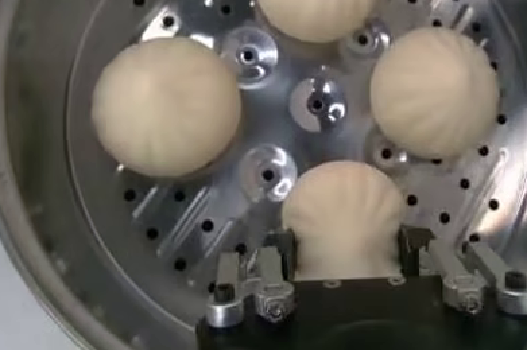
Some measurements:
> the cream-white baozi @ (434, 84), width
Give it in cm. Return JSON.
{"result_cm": 7.1}
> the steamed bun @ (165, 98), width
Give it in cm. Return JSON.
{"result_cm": 7.4}
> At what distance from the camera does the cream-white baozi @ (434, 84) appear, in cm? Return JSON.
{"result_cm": 23.1}
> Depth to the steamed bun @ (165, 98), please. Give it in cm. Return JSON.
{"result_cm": 21.1}
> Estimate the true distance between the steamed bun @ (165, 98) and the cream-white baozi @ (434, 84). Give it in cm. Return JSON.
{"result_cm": 13.5}
